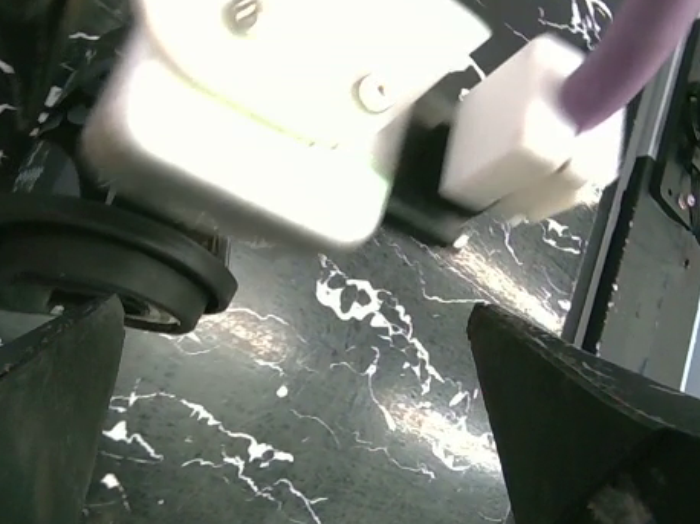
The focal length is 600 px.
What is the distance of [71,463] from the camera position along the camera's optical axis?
0.113 metres

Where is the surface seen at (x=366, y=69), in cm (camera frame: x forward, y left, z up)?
(8.0, -0.2, 2.6)

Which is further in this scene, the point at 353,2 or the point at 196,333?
the point at 196,333

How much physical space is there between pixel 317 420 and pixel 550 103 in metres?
0.266

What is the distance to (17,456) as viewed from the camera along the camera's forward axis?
0.298ft

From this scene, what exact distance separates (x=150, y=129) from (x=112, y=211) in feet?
0.388

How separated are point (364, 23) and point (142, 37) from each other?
3.0cm

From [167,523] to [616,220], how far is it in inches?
16.03

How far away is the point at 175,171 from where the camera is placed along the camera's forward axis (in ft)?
0.237

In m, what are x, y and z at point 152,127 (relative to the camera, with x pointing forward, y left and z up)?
(0.069, 0.024, 0.016)

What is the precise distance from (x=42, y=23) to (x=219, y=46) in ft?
0.339

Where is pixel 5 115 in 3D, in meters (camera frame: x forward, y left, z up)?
(0.231, 0.141, 0.060)

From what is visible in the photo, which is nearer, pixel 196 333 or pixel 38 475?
pixel 38 475

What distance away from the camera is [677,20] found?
6.3cm

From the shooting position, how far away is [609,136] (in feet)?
0.255

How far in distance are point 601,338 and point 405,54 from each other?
43.1 cm

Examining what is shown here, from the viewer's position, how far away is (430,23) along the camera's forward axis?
0.286ft

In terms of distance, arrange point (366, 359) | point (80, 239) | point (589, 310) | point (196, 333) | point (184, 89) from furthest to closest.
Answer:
1. point (589, 310)
2. point (366, 359)
3. point (196, 333)
4. point (80, 239)
5. point (184, 89)

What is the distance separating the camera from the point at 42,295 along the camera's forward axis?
204mm

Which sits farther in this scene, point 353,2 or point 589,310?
point 589,310

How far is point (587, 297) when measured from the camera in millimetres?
464

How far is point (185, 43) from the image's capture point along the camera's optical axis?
6.8 cm

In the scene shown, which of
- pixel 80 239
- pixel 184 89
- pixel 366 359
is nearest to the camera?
pixel 184 89
